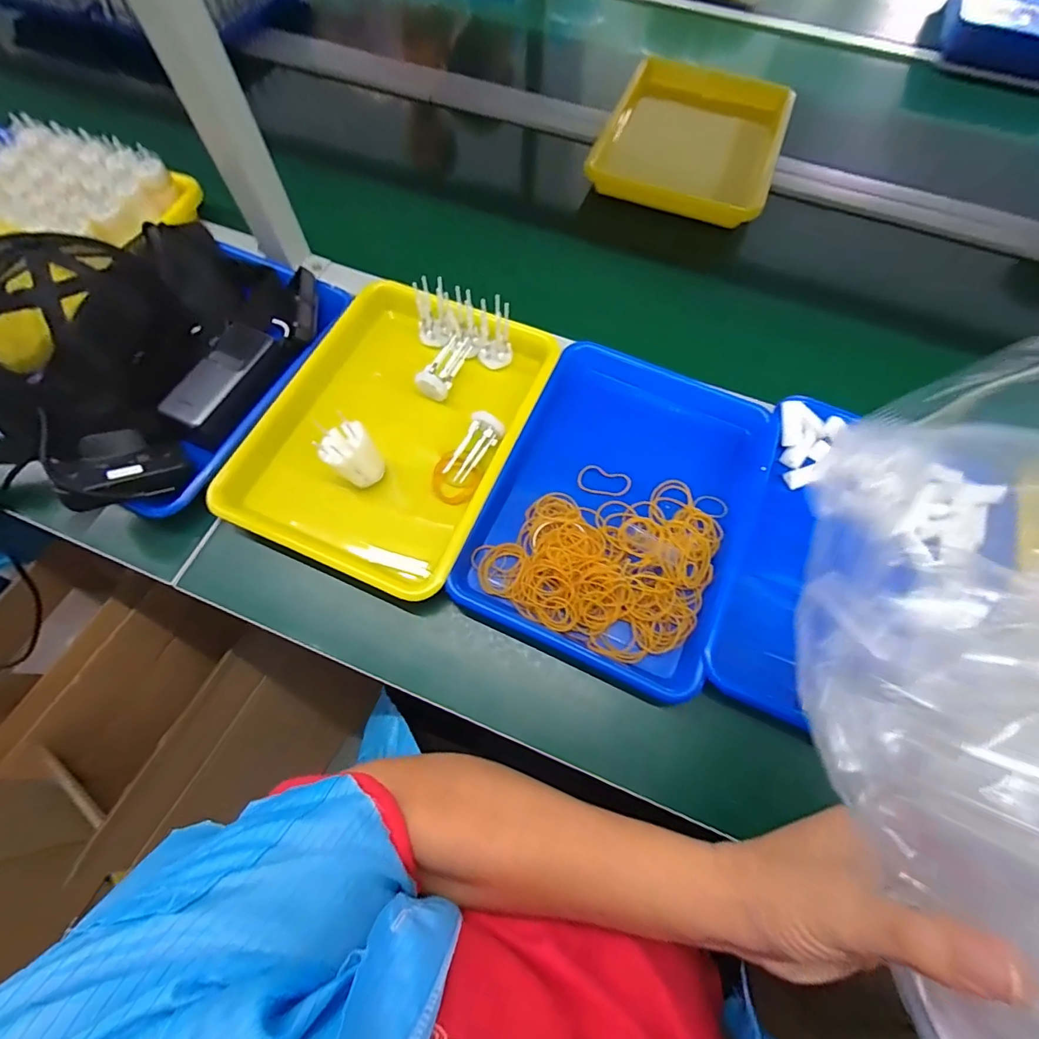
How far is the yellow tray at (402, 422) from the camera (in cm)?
50.4
